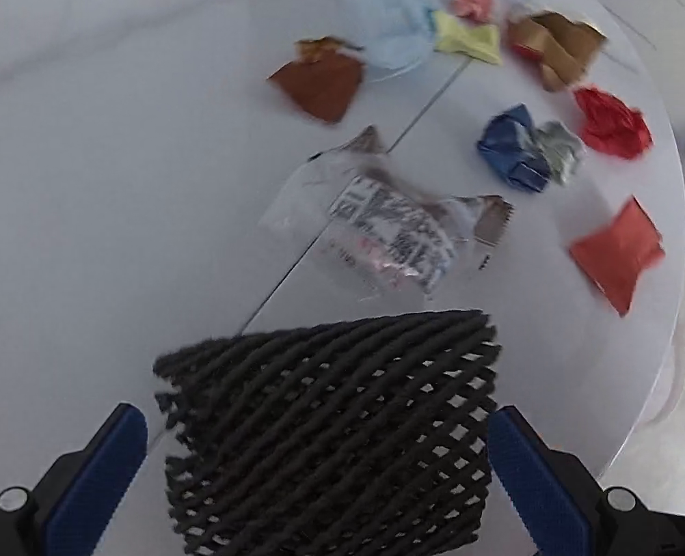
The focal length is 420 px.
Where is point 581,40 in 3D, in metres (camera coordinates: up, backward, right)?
(0.209, -0.282, 0.211)

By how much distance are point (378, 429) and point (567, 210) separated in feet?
0.685

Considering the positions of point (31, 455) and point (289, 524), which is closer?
point (289, 524)

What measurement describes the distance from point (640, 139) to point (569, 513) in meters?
0.301

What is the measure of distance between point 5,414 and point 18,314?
53mm

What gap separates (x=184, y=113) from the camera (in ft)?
0.753

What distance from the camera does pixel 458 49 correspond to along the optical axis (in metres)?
0.283

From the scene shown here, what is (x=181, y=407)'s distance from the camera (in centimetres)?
14.1

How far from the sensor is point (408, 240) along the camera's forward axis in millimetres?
165

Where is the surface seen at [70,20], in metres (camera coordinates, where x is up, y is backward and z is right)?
(0.228, -0.256, -0.228)

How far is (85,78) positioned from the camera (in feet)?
0.758

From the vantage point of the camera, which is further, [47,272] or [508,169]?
[508,169]

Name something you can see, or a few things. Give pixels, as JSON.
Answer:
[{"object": "black foam mesh sleeve", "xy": [331, 448]}]

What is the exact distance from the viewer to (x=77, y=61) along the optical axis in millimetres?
237

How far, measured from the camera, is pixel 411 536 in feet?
0.418

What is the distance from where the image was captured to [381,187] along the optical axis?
0.170m

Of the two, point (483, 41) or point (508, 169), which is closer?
point (508, 169)

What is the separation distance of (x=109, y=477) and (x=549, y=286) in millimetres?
233
